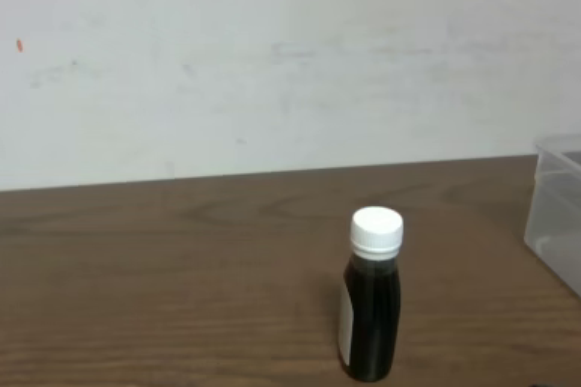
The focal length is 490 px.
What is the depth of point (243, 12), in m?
0.523
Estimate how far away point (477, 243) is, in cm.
46.4
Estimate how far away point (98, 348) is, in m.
0.355
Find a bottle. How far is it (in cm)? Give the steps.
Pixel: (372, 289)
Edge pixels: (341, 292), (398, 296)
Size in the image = √((398 − 341)² + (296 − 292)²) = 57 px
Actual size ≈ 3.4 cm
Depth = focal length × actual size ÷ size in the image = 490 × 3.4 ÷ 57 = 29.2 cm
